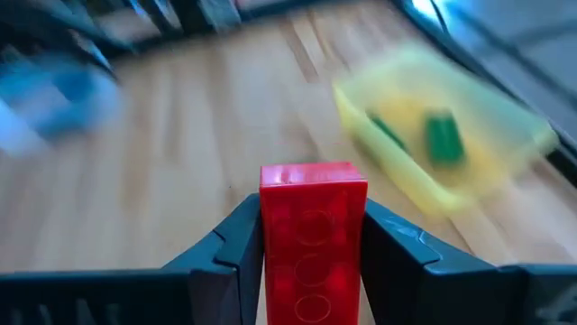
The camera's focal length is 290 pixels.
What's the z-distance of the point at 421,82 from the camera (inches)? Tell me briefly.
The depth is 14.6 inches.

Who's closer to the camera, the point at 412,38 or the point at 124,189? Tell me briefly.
Pretty sure it's the point at 124,189.

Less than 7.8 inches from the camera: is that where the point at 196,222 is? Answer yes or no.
no

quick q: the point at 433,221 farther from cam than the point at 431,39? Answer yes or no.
no

